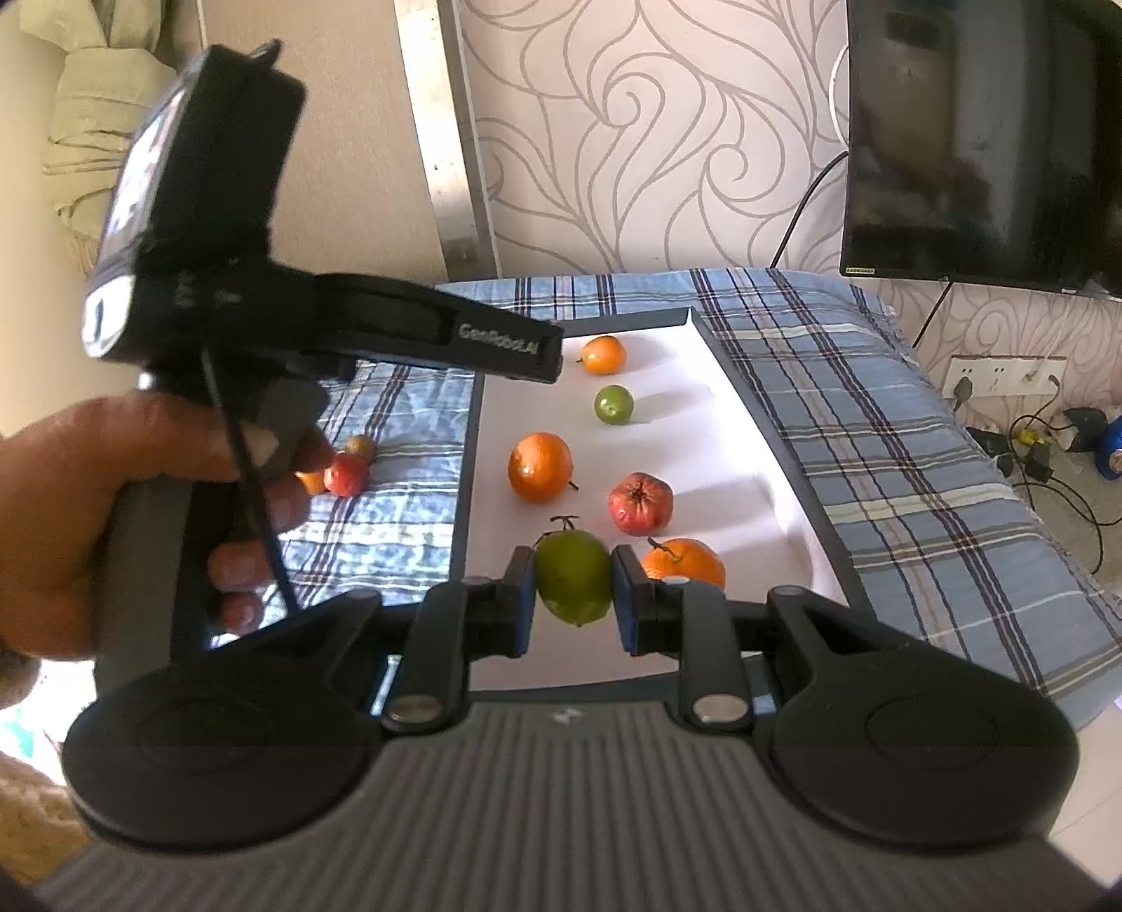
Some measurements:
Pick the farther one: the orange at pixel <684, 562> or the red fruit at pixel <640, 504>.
It would be the red fruit.
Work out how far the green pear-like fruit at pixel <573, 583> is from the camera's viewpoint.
That's 12.8 cm.
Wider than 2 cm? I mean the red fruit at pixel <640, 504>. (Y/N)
Y
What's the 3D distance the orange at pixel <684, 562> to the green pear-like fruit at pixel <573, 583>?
The distance is about 10.7 cm.
